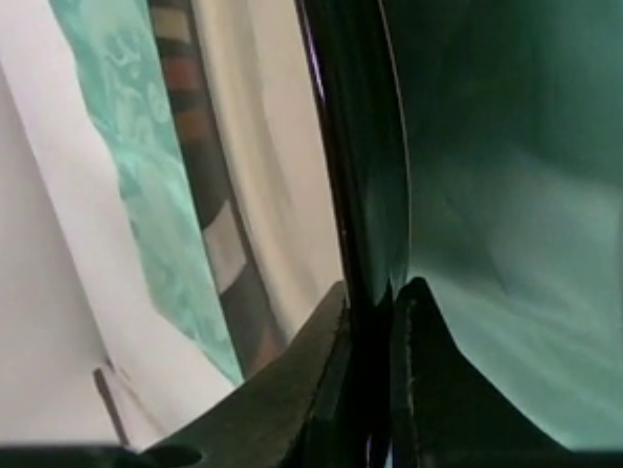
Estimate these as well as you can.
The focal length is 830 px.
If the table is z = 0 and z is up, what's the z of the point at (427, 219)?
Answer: Relative to the table, the height of the point at (427, 219) is 0.0cm.
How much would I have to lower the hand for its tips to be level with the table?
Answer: To bring its tips level with the table, the hand must descend 4.5cm.
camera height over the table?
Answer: The lens's height over the table is 11.0cm.
